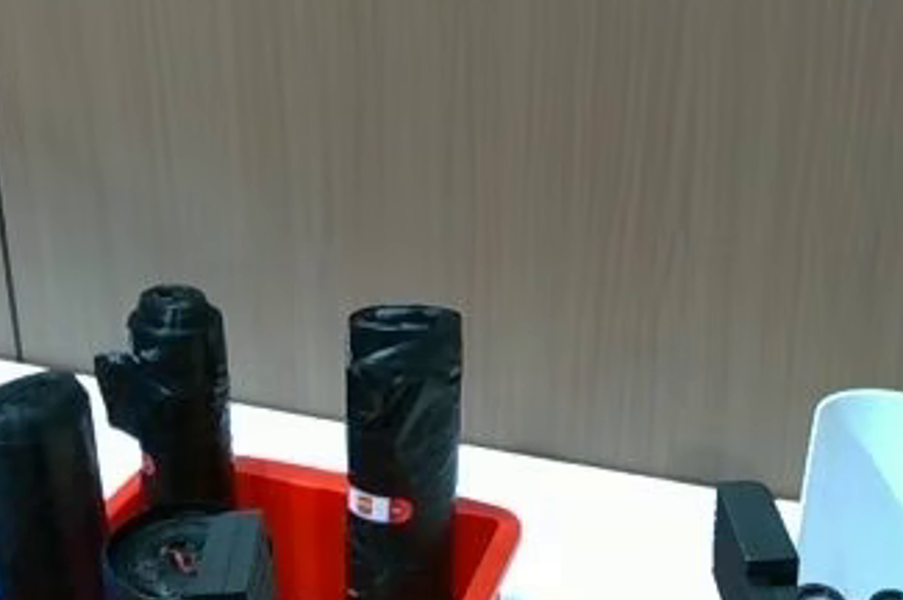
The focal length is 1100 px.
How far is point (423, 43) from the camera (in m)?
0.593
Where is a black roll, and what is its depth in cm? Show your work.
Position in the image: (401, 345)
Opposite edges: (352, 504), (452, 505)
Size in the image = √((452 - 352)² + (505 - 504)²) = 100 px
Real size ≈ 4.0 cm
Distance from the camera = focal length × real size / size in the image = 1100 × 4.0 / 100 = 44.0 cm
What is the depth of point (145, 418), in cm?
45.0
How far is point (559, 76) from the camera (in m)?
0.574
